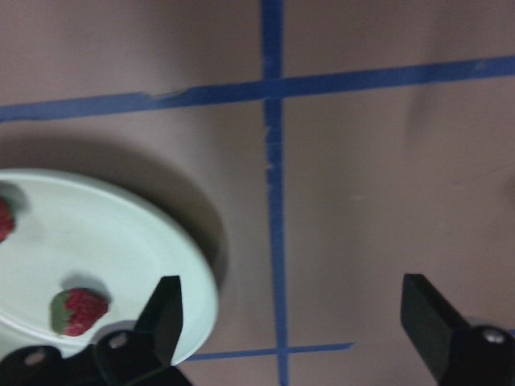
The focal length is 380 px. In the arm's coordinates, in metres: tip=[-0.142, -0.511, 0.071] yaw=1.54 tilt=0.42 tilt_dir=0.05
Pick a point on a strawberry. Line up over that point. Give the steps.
Strawberry: pixel (76, 307)
Spot straight below the gripper: (280, 184)
Offset right in the picture ≈ -0.139 m
Offset up in the picture ≈ -0.083 m
Picture right, in the arm's axes = (cos(yaw), sin(yaw)) = (cos(1.54), sin(1.54)) = (0.031, 1.000)
Picture up, in the arm's axes = (-sin(yaw), cos(yaw)) = (-1.000, 0.031)
Move = offset right × picture right + offset up × picture up = -0.139 × (0.031, 1.000) + (-0.083) × (-1.000, 0.031) = (0.079, -0.142) m
New position = tip + move = (-0.142, -0.511) + (0.079, -0.142) = (-0.063, -0.653) m
Length of the move = √(0.079² + (-0.142)²) = 0.162 m
Lined up before the move (within 0.02 m)? 0.162 ≥ 0.02, so no
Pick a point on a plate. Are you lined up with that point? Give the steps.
Plate: pixel (84, 232)
Spot straight below the gripper: (280, 184)
Offset right in the picture ≈ -0.120 m
Offset up in the picture ≈ -0.027 m
Picture right, in the arm's axes = (cos(yaw), sin(yaw)) = (cos(1.54), sin(1.54)) = (0.031, 1.000)
Picture up, in the arm's axes = (-sin(yaw), cos(yaw)) = (-1.000, 0.031)
Move = offset right × picture right + offset up × picture up = -0.120 × (0.031, 1.000) + (-0.027) × (-1.000, 0.031) = (0.023, -0.121) m
New position = tip + move = (-0.142, -0.511) + (0.023, -0.121) = (-0.119, -0.632) m
Length of the move = √(0.023² + (-0.121)²) = 0.123 m
Lined up (within 0.02 m)? 0.123 ≥ 0.02, so no
